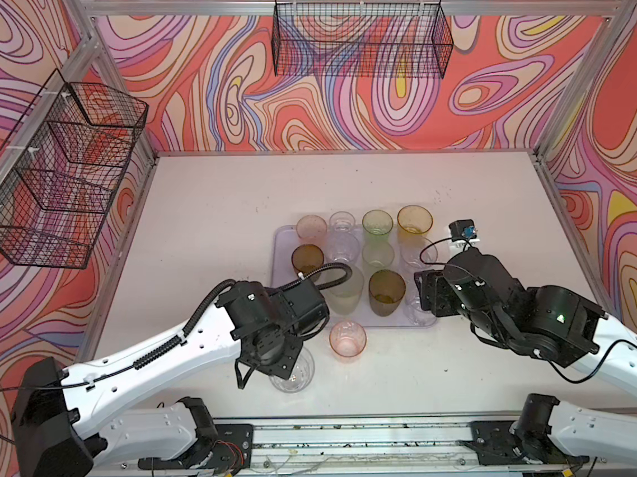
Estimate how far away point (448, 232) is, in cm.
64.5
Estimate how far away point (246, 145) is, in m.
1.24
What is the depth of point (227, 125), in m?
1.19
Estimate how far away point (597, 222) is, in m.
1.02
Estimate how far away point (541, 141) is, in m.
1.24
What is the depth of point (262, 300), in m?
0.52
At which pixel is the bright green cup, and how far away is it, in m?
(377, 223), 1.031 m
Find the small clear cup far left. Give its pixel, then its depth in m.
(342, 223), 1.046 m
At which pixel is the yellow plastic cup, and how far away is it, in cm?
(414, 223), 102.4 cm
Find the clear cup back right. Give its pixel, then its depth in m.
(412, 245), 0.992 m
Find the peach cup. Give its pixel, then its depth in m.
(312, 228), 0.992 m
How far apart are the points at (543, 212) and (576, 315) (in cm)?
70.1
